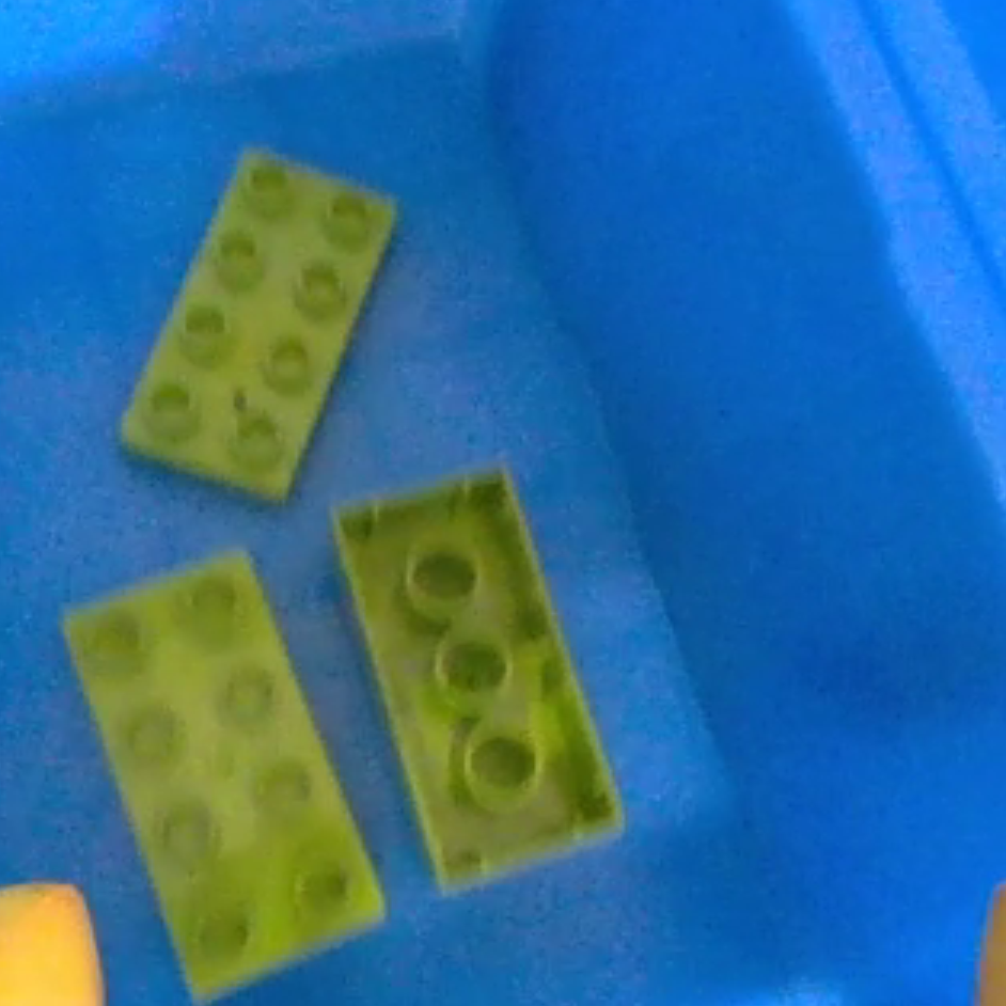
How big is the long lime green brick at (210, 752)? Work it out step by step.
Actual size: about 6.4 cm
Edge pixels: (143, 583), (294, 960)
Size in pixels = sqrt((294 - 143)^2 + (960 - 583)^2) = 406 px
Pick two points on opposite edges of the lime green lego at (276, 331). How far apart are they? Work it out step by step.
Actual size: about 3.1 cm
Edge pixels: (179, 293), (340, 357)
Size in pixels = sqrt((340 - 179)^2 + (357 - 293)^2) = 173 px
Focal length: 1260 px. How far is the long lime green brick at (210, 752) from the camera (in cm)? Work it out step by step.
Depth = focal length * actual size / size in pixels = 1260 * 6.4 / 406 = 19.9 cm
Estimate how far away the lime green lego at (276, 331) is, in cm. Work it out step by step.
Depth = focal length * actual size / size in pixels = 1260 * 3.1 / 173 = 22.6 cm
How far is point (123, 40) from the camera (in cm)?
23.7
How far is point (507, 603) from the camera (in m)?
0.215
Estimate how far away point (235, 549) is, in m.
0.228
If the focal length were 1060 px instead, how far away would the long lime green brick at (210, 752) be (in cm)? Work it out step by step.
Depth = focal length * actual size / size in pixels = 1060 * 6.4 / 406 = 16.7 cm
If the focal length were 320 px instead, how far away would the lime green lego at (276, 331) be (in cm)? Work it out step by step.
Depth = focal length * actual size / size in pixels = 320 * 3.1 / 173 = 5.7 cm
